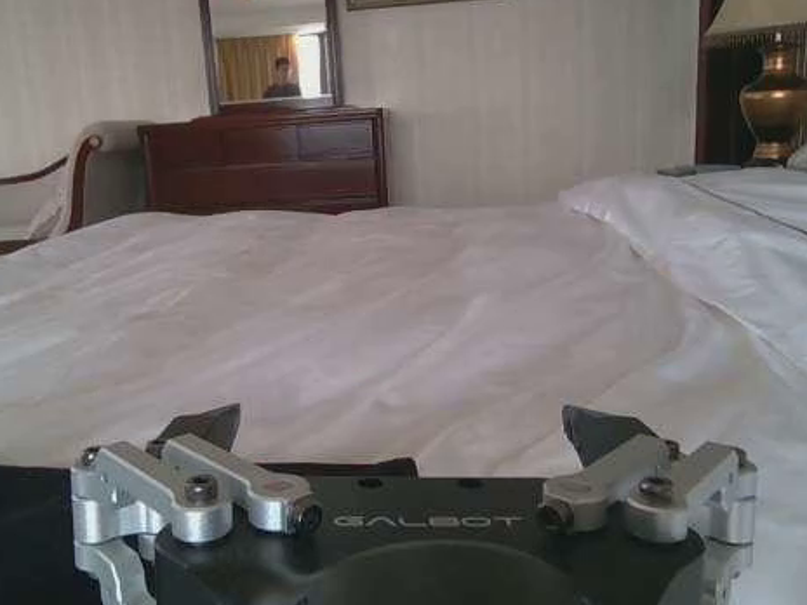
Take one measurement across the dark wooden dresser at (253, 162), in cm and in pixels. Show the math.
True span ≈ 114.5 cm
Opposite edges: (146, 166), (384, 159)
Span in pixels = √((384 - 146)² + (166 - 159)²) = 238 px
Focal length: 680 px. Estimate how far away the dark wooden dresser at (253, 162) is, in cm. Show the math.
Depth = focal length · true span / span in pixels = 680 · 114.5 / 238 = 327.1 cm
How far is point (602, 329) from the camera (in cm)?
68.3
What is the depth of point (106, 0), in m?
3.583
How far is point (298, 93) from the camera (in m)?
3.581
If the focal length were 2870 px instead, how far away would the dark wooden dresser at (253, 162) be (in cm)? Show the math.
Depth = focal length · true span / span in pixels = 2870 · 114.5 / 238 = 1380.7 cm
